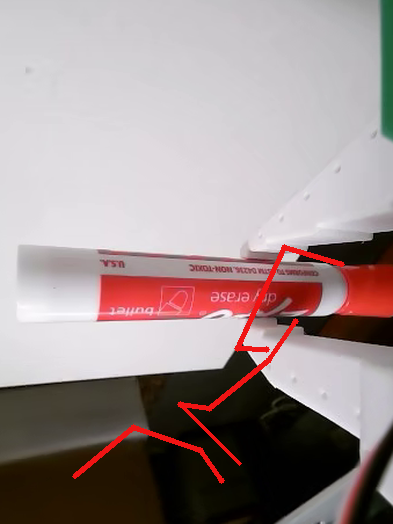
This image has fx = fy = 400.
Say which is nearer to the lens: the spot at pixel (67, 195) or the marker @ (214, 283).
The closer one is the marker @ (214, 283).
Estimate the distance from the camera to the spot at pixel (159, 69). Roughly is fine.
It's 10 inches away.
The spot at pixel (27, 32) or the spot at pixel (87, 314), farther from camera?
the spot at pixel (27, 32)
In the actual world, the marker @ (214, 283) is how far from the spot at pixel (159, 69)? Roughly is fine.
My estimate is 7 inches.
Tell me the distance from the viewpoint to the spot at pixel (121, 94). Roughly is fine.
10 inches, roughly.
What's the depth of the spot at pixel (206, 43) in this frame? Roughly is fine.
10 inches or so.
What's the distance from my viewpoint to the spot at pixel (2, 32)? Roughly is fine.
8 inches, roughly.
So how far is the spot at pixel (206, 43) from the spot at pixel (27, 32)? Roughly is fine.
The distance is about 4 inches.
